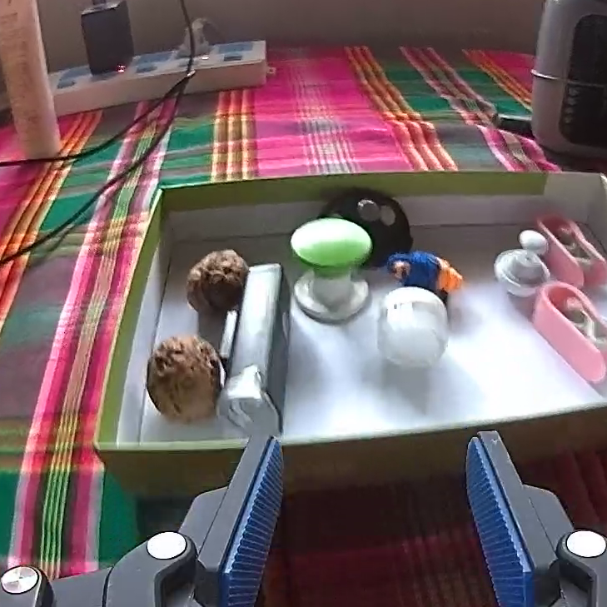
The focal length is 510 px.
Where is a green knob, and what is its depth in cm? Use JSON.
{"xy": [334, 247], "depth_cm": 20.8}
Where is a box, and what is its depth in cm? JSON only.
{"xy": [487, 367], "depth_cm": 20.8}
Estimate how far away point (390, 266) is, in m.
0.226
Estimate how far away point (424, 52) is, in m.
0.528
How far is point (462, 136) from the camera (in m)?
0.355
